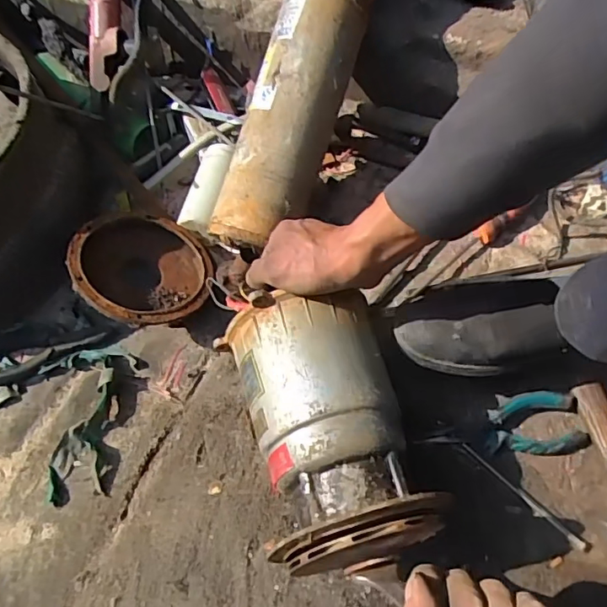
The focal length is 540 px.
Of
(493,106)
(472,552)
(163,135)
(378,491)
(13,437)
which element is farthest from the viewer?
(163,135)

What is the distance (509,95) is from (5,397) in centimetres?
55.4

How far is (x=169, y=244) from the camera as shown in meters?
0.632

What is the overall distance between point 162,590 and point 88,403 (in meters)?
0.201

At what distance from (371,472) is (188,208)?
0.383m

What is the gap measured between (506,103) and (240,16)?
546 millimetres

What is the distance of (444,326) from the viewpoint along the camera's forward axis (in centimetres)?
48.5

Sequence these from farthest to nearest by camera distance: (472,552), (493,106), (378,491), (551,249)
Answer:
(551,249) → (472,552) → (378,491) → (493,106)

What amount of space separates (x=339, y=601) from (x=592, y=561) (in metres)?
0.226

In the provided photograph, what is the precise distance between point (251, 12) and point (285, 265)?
44.6 centimetres

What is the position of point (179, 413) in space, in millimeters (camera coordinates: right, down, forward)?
(-129, 115, 562)

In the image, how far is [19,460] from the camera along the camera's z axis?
54.3cm

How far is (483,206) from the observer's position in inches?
13.98

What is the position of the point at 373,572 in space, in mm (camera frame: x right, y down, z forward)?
(51, 195, 390)

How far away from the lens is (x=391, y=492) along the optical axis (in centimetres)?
40.0

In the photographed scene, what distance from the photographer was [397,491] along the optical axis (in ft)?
1.318

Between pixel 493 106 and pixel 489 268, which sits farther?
pixel 489 268

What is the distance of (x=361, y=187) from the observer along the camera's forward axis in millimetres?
715

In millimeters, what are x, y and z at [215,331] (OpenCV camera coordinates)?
(-99, 32, 608)

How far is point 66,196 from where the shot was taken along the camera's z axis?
646 mm

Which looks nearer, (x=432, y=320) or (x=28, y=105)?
(x=432, y=320)

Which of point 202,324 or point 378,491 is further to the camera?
point 202,324

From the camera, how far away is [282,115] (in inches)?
22.44
